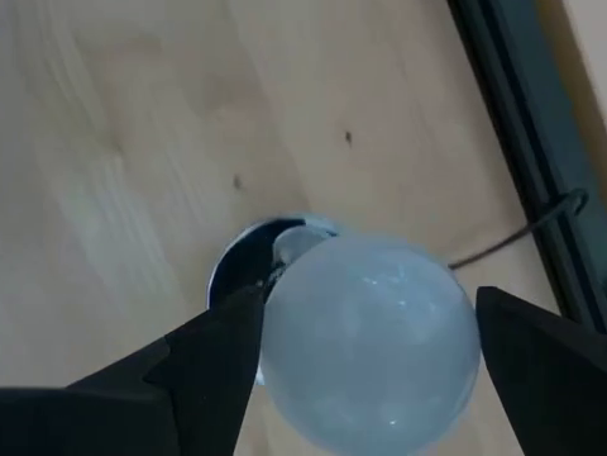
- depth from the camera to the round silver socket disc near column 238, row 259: 23.1 cm.
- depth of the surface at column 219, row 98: 23.0 cm.
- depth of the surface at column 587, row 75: 24.1 cm.
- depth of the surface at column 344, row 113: 23.4 cm.
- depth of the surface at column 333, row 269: 10.5 cm.
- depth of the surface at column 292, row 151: 23.3 cm.
